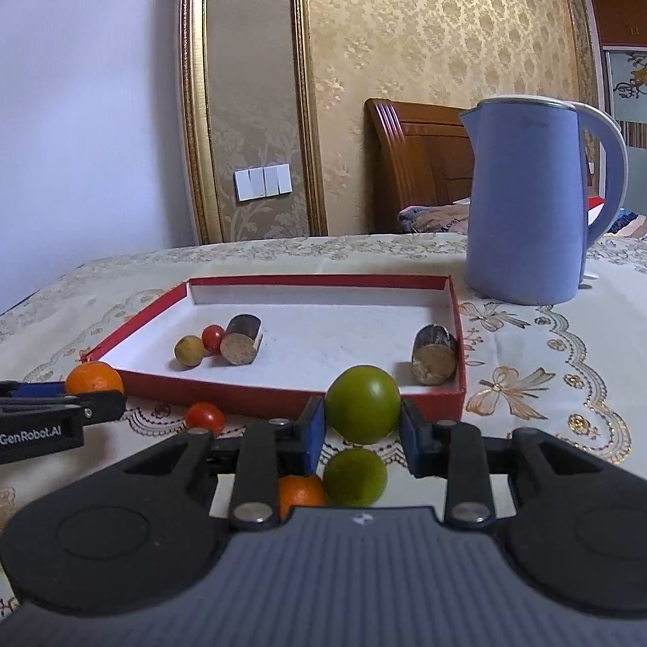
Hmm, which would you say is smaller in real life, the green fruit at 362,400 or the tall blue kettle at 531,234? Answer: green fruit
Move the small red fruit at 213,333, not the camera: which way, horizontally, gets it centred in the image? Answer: right
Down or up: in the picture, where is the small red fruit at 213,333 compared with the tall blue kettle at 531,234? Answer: down
